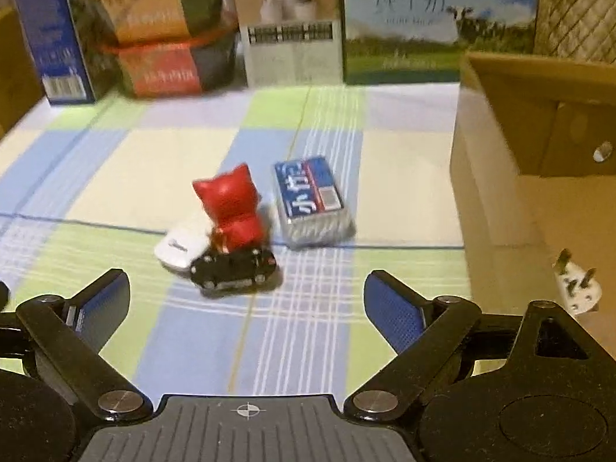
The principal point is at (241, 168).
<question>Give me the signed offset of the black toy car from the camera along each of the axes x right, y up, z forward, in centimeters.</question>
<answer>(0.2, -7.1, 32.1)</answer>
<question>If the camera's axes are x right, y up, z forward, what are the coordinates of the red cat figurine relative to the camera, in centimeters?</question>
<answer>(-1.3, -2.1, 33.7)</answer>
